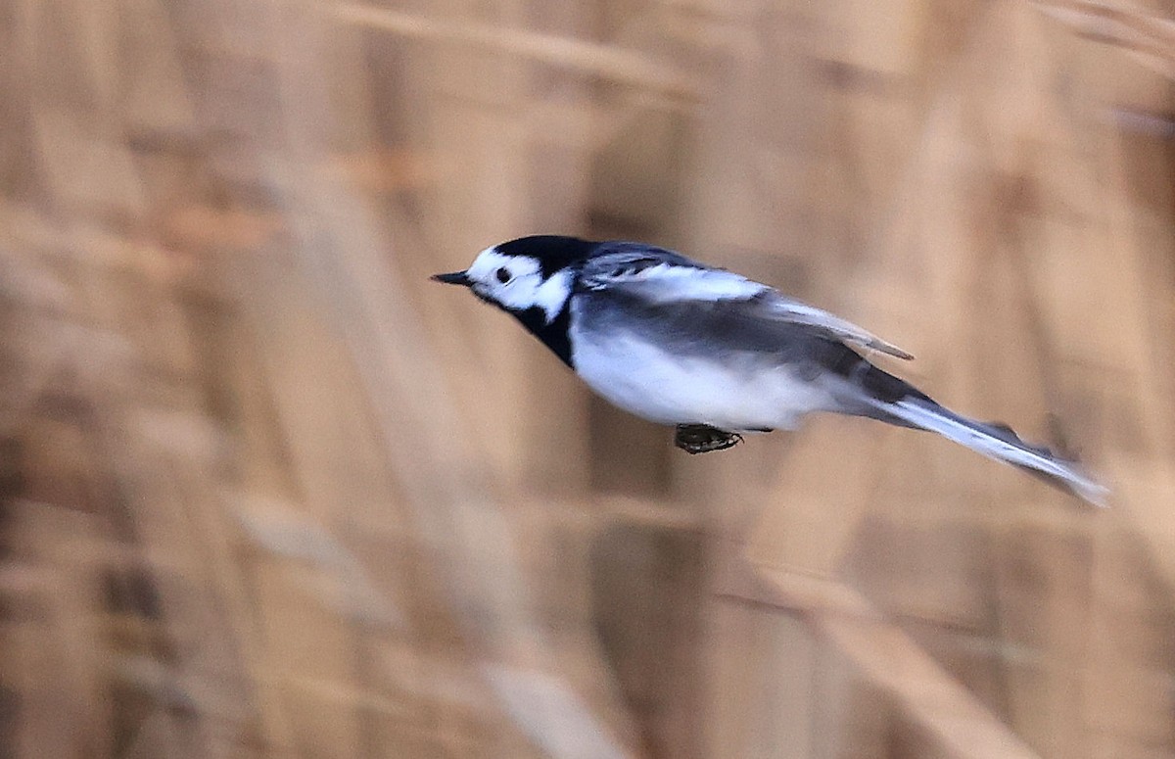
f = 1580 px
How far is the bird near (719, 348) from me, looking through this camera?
about 39.6 centimeters
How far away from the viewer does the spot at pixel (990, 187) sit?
about 47.4 centimeters
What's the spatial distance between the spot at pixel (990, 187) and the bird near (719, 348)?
about 12.7 centimeters
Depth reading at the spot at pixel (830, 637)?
about 49.4 centimeters
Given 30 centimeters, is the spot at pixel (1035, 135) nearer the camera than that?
no
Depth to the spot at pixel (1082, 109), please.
about 47.2 centimeters
